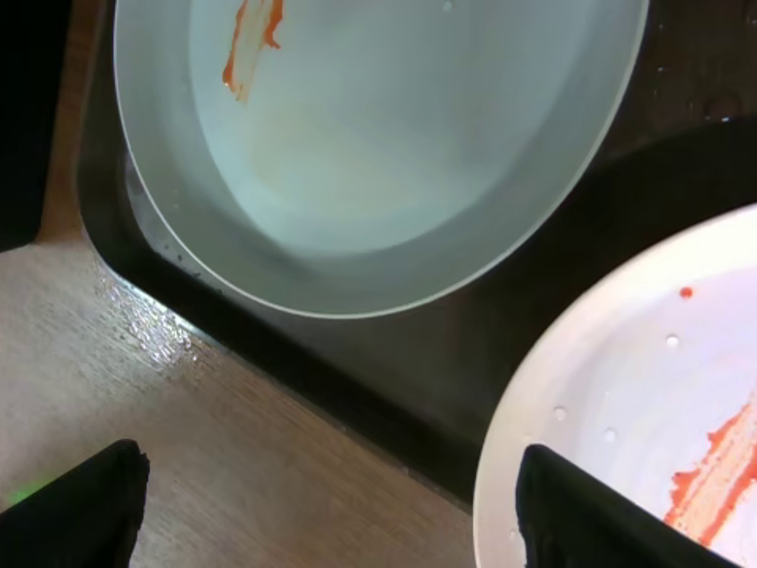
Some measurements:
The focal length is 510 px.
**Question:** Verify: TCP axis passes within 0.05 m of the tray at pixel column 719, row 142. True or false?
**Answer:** False

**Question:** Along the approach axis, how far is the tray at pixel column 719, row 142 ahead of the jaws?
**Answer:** About 2.9 in

